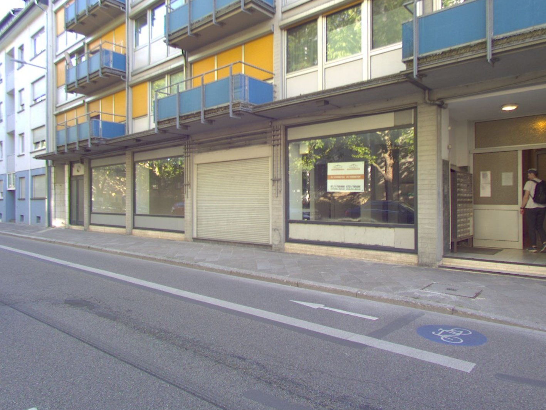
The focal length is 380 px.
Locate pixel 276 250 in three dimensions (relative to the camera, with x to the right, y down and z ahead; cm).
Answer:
(10, 121, 1060)

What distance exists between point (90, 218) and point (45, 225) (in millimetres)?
4611

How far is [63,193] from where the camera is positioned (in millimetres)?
21158

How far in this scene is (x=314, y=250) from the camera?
985cm

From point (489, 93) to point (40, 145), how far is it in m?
23.5

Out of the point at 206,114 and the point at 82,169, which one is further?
the point at 82,169

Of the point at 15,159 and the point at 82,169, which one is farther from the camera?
the point at 15,159

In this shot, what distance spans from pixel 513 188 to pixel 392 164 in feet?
24.5

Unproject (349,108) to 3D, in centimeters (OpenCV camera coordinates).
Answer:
(181, -220, 905)

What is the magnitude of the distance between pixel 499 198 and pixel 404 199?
24.5 feet

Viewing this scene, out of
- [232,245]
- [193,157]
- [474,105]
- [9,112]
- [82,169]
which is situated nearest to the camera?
[474,105]

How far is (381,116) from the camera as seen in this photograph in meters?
8.61

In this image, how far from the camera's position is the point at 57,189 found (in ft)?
68.6

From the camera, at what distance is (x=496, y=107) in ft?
27.8

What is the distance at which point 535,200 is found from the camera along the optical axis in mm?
8541

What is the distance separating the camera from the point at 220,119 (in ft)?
33.9

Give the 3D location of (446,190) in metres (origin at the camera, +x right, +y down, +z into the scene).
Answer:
(3.62, -0.30, 8.11)

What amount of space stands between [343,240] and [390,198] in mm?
7950

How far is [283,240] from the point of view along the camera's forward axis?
10408 millimetres

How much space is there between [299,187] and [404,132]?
314 cm

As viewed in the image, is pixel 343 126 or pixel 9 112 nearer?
pixel 343 126

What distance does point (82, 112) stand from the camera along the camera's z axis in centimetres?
1868

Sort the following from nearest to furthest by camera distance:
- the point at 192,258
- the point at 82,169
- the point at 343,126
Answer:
the point at 343,126 → the point at 192,258 → the point at 82,169
